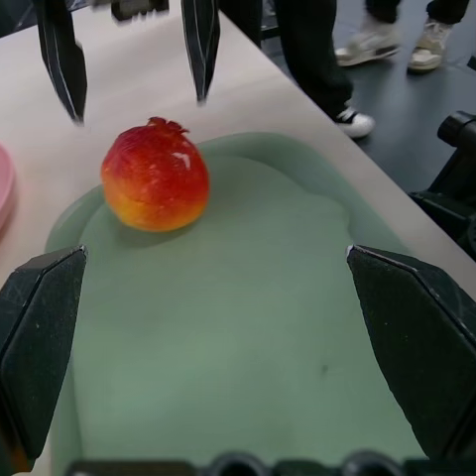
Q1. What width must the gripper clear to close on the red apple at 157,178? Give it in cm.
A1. Width-wise, the red apple at 157,178 comes in at 6.1 cm.

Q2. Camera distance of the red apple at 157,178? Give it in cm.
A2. The depth of the red apple at 157,178 is 22.3 cm.

